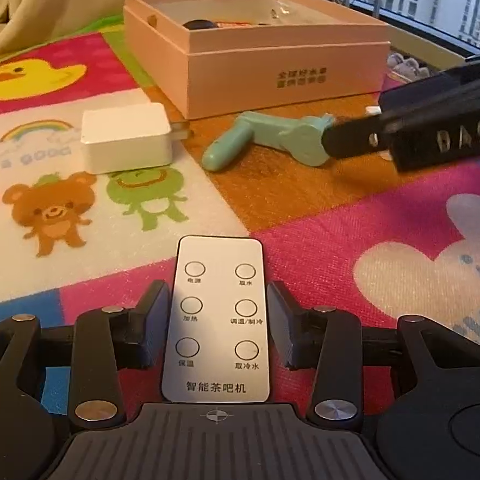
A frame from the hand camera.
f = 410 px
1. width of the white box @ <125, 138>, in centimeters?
5.4 cm
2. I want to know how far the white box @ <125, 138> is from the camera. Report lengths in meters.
0.233 m
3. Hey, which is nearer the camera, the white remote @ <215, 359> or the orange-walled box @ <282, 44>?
The white remote
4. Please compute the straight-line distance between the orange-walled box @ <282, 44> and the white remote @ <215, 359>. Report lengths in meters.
0.240 m
